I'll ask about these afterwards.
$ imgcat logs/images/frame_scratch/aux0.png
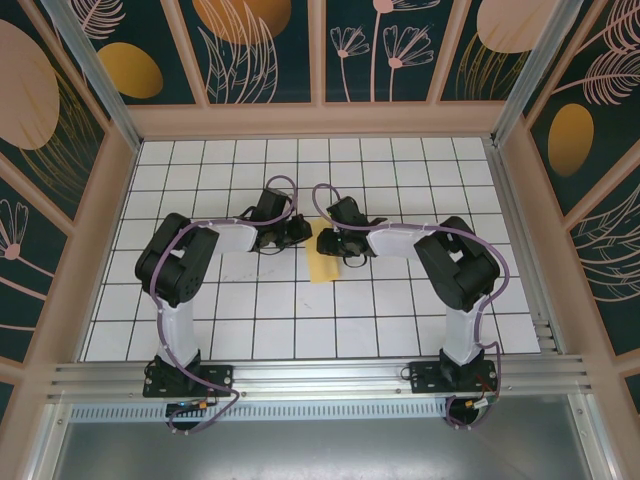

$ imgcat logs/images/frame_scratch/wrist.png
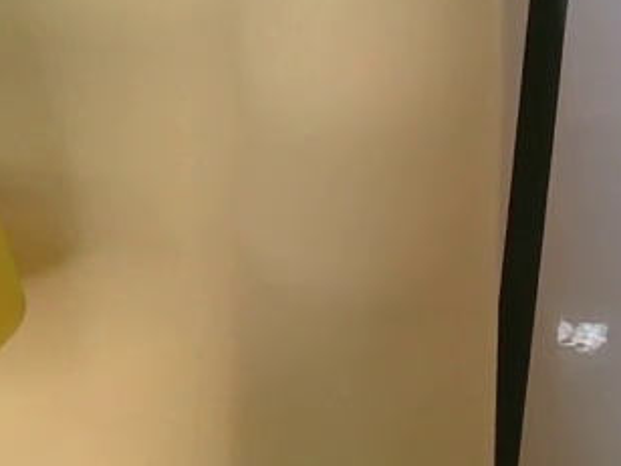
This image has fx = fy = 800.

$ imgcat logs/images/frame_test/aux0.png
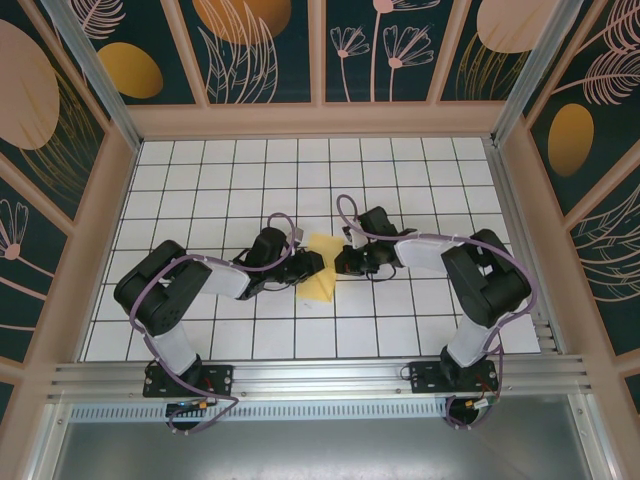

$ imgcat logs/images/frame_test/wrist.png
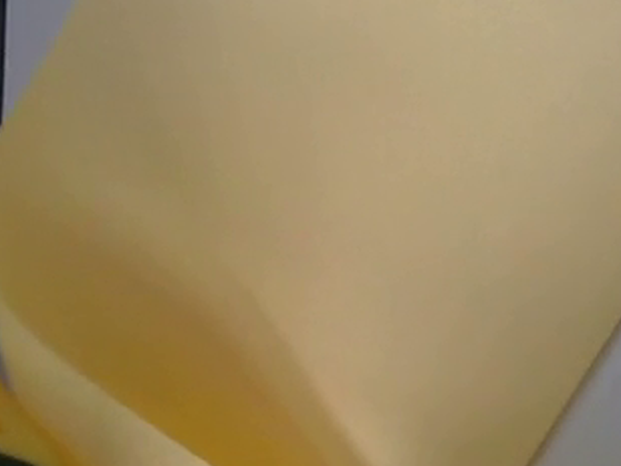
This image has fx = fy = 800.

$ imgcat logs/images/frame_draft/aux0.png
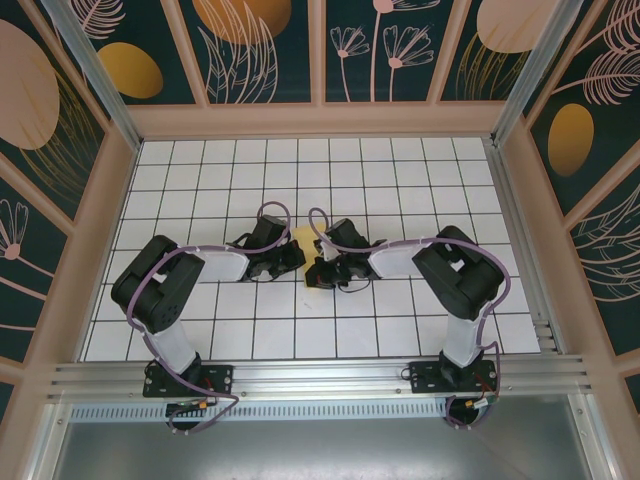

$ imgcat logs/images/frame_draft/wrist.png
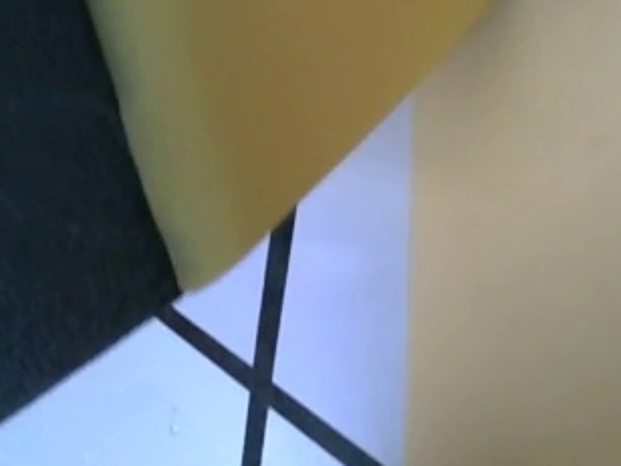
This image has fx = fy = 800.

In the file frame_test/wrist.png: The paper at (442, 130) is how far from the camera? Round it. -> 0.09 metres or so.
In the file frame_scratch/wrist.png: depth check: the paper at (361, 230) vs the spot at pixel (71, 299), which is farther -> I think the spot at pixel (71, 299).
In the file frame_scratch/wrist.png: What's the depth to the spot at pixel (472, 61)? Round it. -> Depth: 0.07 metres.
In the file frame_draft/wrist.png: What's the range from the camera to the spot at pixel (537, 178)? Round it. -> I'd say 0.07 metres.
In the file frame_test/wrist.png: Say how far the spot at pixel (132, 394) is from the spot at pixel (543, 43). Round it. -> Roughly 0.08 metres in a straight line.
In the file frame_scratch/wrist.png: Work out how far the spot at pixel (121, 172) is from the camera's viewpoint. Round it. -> Its depth is about 0.10 metres.
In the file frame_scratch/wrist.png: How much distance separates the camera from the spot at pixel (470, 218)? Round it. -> It's roughly 0.07 metres from the lens.
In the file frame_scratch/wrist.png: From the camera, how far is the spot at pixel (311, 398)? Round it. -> Close to 0.06 metres.
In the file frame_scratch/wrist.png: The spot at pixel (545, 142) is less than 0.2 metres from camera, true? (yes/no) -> yes
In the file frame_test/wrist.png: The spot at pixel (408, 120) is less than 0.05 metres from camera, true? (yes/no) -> no
